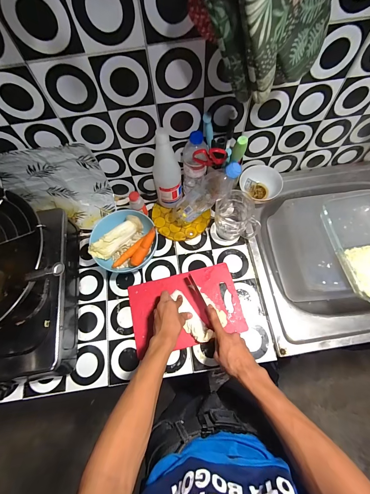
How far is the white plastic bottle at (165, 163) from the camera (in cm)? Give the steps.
Edges: (163, 128), (168, 208)
Actual size ≈ 20.5 cm
Apparent size = √((168 - 163)² + (208 - 128)²) = 80 px
Focal length ≈ 240 px
Distance from the camera = focal length × actual size / apparent size = 240 × 20.5 / 80 = 61.5 cm
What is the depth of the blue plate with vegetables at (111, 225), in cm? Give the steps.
Edges: (89, 241), (157, 241)
Actual size ≈ 18.2 cm
Apparent size = 157 - 89 = 68 px
Distance from the camera = focal length × actual size / apparent size = 240 × 18.2 / 68 = 64.2 cm
